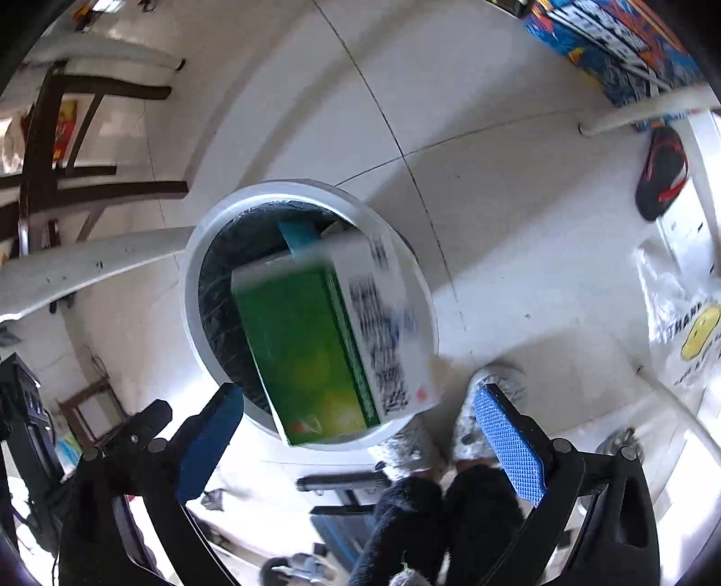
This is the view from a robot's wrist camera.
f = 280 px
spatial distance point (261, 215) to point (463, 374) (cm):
39.6
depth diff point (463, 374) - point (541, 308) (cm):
7.4
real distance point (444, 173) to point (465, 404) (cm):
37.0
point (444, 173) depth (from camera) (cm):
36.2
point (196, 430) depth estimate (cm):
7.3
